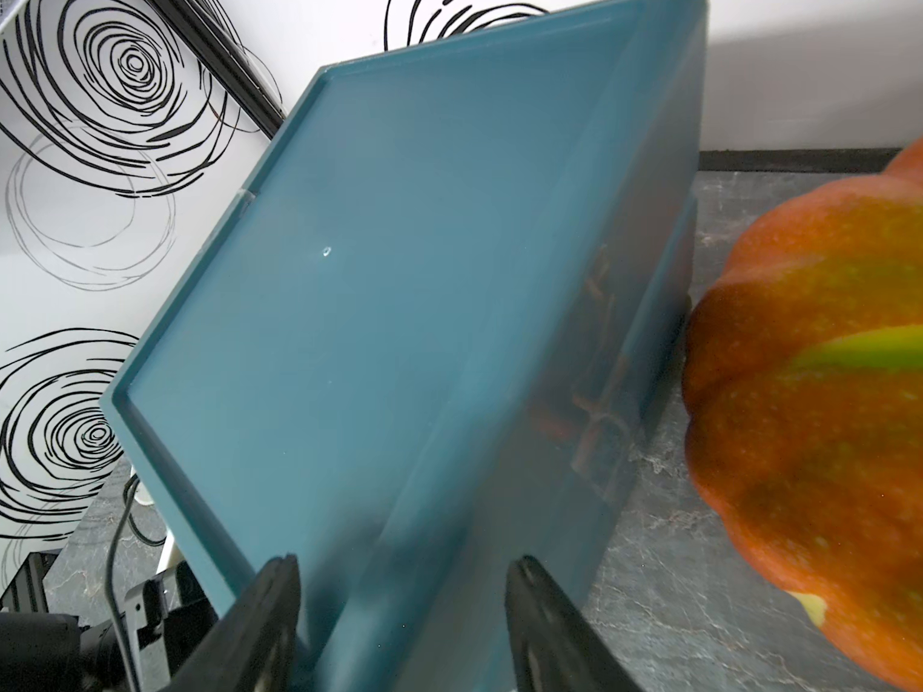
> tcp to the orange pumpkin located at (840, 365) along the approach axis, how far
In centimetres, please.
~6.1 centimetres
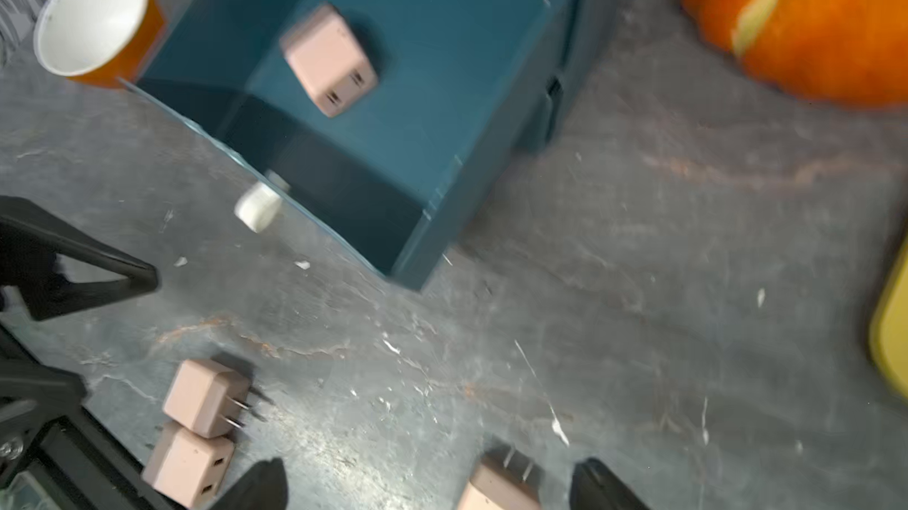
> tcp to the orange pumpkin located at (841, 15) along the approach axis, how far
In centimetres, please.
~15.7 centimetres
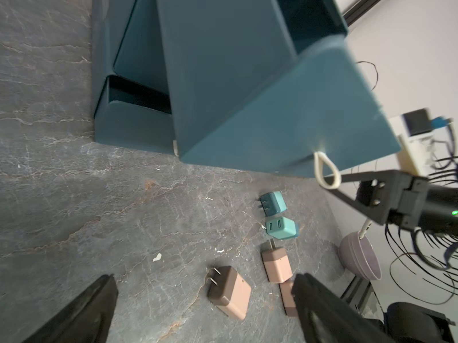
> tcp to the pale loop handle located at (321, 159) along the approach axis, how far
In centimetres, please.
~4.9 centimetres
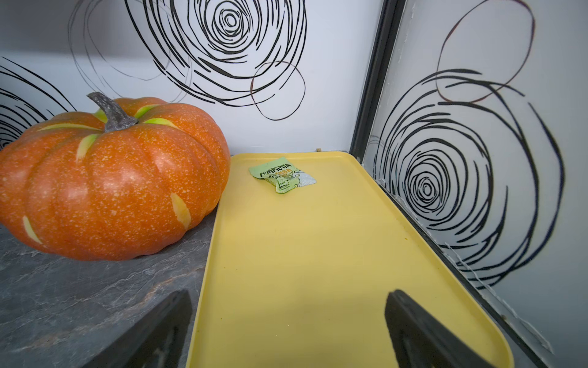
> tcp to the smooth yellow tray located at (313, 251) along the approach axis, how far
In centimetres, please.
~13.1 centimetres
